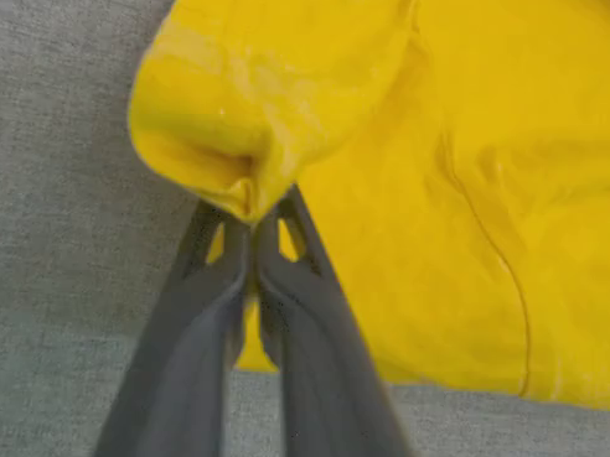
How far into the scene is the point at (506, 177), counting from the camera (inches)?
The z-distance from the camera to the point at (506, 177) is 8 in.
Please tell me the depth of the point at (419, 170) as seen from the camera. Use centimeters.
From the viewpoint of this photo, the point at (419, 170) is 19 cm away.
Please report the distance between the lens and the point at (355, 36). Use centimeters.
The distance from the camera to the point at (355, 36) is 18 cm.
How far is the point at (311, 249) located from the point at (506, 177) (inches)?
Measured in 3D, the distance from the point at (311, 249) to the point at (506, 177) is 5 in.
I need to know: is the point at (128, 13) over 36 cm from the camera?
no
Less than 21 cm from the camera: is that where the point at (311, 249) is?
yes
